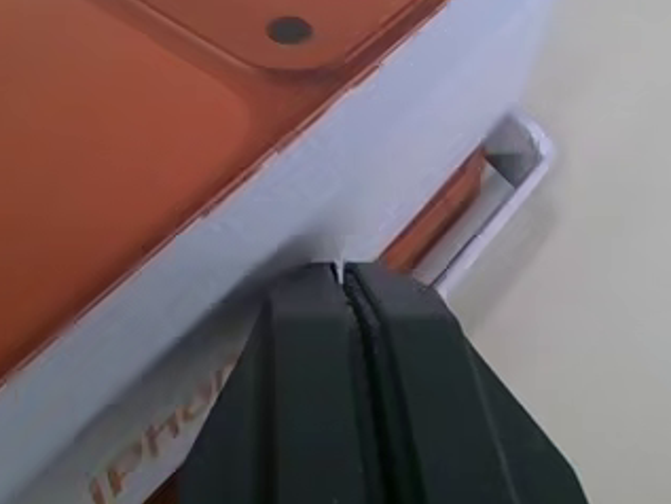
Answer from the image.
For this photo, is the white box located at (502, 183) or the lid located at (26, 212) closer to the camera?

the lid

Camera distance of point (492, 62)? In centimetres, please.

12.7 cm

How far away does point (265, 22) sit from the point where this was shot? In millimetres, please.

117 mm

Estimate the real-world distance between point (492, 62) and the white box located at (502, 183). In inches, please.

1.8 in

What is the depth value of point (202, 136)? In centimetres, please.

10.2 cm

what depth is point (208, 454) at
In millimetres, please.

67 mm

